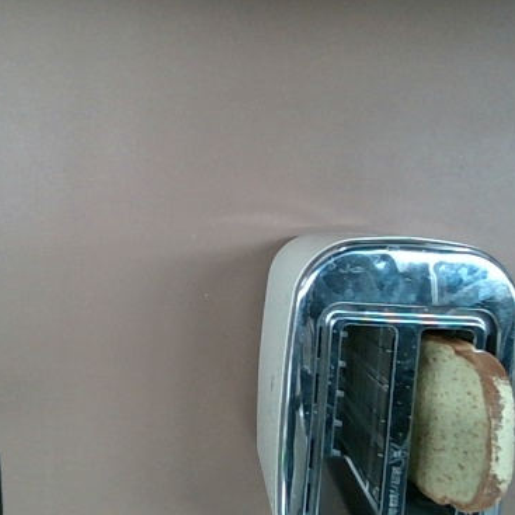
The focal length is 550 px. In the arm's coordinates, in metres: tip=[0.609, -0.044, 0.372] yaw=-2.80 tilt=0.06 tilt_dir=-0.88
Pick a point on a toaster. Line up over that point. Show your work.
Toaster: pixel (352, 306)
Going straight down, the gripper lands at: (194, 306)
Offset right in the image ≈ 0.108 m
Offset up in the image ≈ 0.023 m
Image right, in the arm's axes = (cos(yaw), sin(yaw)) = (cos(-2.80), sin(-2.80)) = (-0.942, -0.335)
Image up, in the arm's axes = (-sin(yaw), cos(yaw)) = (0.335, -0.942)
Move = offset right · image right + offset up · image up = 0.108 · (-0.942, -0.335) + 0.023 · (0.335, -0.942) = (-0.094, -0.058) m
New position = tip + move = (0.609, -0.044) + (-0.094, -0.058) = (0.515, -0.102) m
Distance to move = √((-0.094)² + (-0.058)²) = 0.110 m
Already lined up (within 0.02 m)? 0.110 ≥ 0.02, so no
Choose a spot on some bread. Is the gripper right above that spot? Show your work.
Bread: pixel (465, 407)
Going straight down, the gripper lands at: (194, 306)
Offset right in the image ≈ 0.173 m
Offset up in the image ≈ -0.038 m
Image right, in the arm's axes = (cos(yaw), sin(yaw)) = (cos(-2.80), sin(-2.80)) = (-0.942, -0.335)
Image up, in the arm's axes = (-sin(yaw), cos(yaw)) = (0.335, -0.942)
Move = offset right · image right + offset up · image up = 0.173 · (-0.942, -0.335) + (-0.038) · (0.335, -0.942) = (-0.176, -0.022) m
New position = tip + move = (0.609, -0.044) + (-0.176, -0.022) = (0.433, -0.066) m
Distance to move = √((-0.176)² + (-0.022)²) = 0.177 m
Lined up (within 0.02 m)? 0.177 ≥ 0.02, so no
